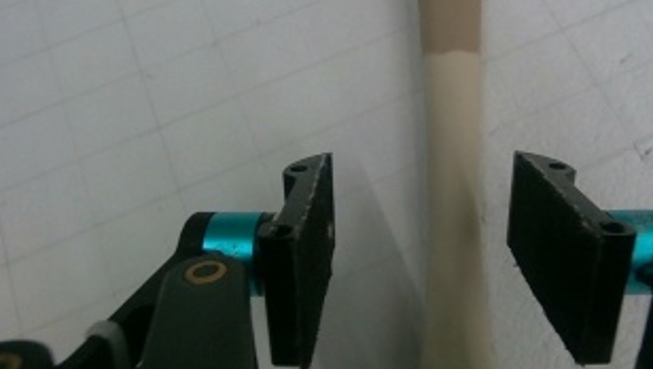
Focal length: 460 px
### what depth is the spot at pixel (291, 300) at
Roughly 2.8 in.

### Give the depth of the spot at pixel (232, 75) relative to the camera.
5.4 in from the camera.

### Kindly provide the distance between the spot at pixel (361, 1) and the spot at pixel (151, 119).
2.8 in

